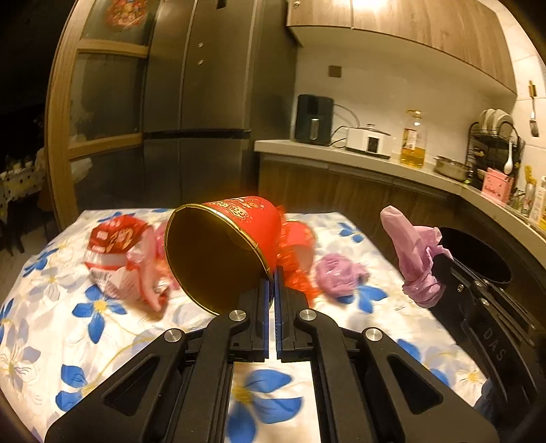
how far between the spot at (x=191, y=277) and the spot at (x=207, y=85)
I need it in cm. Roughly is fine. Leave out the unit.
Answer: 92
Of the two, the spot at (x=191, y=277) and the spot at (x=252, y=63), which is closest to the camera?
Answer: spot at (x=191, y=277)
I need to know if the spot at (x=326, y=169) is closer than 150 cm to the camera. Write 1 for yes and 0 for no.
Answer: 1
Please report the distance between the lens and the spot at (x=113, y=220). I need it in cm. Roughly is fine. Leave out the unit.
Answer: 25
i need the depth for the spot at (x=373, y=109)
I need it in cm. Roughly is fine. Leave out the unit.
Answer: 111
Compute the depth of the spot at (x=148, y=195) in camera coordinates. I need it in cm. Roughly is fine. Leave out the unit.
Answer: 114
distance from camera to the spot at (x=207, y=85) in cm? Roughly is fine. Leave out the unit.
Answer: 75
